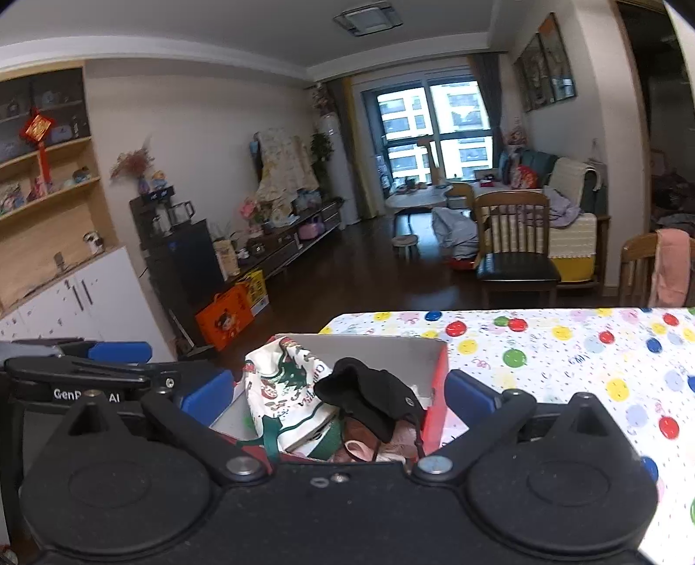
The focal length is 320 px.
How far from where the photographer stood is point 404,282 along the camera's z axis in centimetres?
266.0

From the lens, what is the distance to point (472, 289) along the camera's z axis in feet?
7.47

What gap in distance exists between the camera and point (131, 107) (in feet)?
6.24

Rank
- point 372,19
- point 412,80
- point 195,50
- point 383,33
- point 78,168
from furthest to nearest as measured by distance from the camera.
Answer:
point 412,80 → point 383,33 → point 372,19 → point 195,50 → point 78,168

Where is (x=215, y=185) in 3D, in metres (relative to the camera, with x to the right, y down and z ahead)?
(-1.249, -0.931, 2.827)

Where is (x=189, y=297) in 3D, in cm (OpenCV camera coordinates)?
(-111.8, 10.0, 212.6)

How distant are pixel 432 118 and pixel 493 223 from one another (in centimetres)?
337.0

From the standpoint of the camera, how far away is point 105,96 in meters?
1.65

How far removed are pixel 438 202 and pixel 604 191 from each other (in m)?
1.84

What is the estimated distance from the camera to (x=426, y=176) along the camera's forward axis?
465.7 centimetres

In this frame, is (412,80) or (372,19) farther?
(412,80)

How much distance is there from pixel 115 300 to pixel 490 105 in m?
4.84

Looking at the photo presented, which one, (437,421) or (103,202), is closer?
(437,421)

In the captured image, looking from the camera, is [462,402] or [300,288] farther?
[300,288]

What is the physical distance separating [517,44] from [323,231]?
3.44 m

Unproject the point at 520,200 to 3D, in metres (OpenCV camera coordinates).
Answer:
(0.969, -0.468, 1.608)

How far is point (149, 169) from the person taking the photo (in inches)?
80.25

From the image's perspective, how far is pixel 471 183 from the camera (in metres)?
4.12

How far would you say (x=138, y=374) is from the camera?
136 mm

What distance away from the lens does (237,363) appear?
2012 millimetres

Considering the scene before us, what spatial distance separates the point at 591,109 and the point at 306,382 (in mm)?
2341

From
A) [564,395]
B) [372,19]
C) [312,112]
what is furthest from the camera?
[312,112]

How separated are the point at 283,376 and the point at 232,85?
3655 mm
